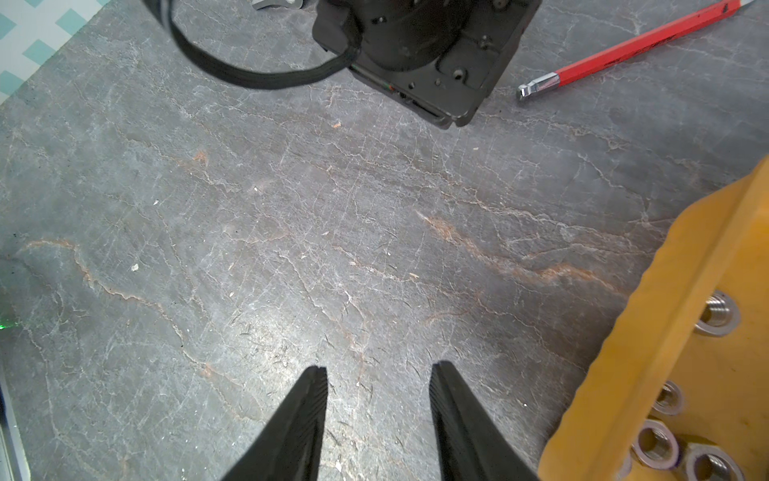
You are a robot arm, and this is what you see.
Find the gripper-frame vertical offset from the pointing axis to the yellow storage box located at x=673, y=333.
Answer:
up 0.6 centimetres
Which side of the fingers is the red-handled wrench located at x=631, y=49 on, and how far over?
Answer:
right 18.3 centimetres
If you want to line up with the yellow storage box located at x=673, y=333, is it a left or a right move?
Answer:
right
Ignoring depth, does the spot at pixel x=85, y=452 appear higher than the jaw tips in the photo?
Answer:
no
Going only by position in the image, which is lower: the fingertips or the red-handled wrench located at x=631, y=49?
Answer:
the fingertips
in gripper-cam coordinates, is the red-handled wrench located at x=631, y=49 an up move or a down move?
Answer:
up
